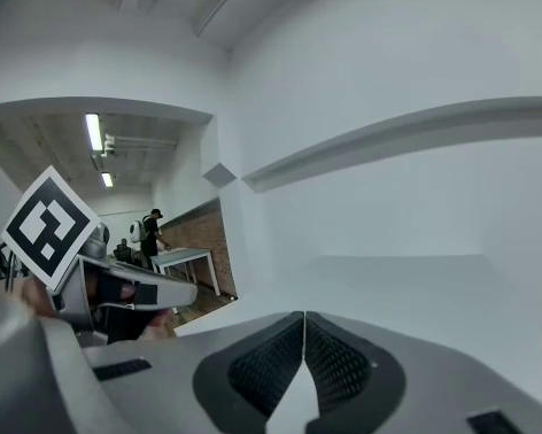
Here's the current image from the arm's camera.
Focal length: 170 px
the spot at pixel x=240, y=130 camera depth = 157 cm
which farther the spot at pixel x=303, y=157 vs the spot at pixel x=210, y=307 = The spot at pixel x=210, y=307
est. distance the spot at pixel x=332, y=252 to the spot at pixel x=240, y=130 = 136 cm
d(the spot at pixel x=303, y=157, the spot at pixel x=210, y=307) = 238 cm
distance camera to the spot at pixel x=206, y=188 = 237 cm
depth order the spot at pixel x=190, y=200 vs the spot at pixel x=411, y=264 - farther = The spot at pixel x=190, y=200
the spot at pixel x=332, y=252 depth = 117 cm
